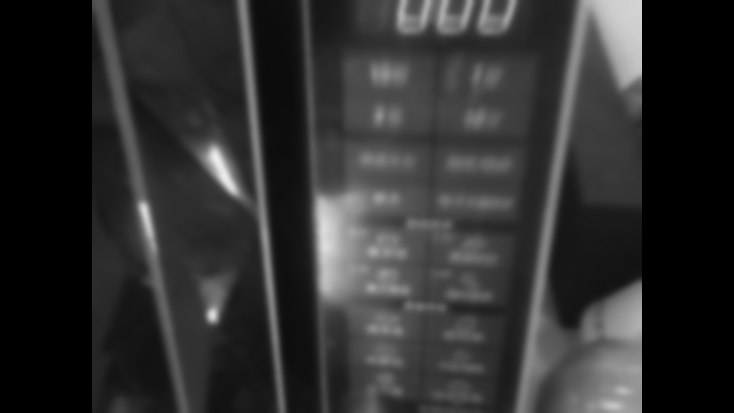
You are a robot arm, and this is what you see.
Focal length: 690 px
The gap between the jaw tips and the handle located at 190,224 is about 113 mm.
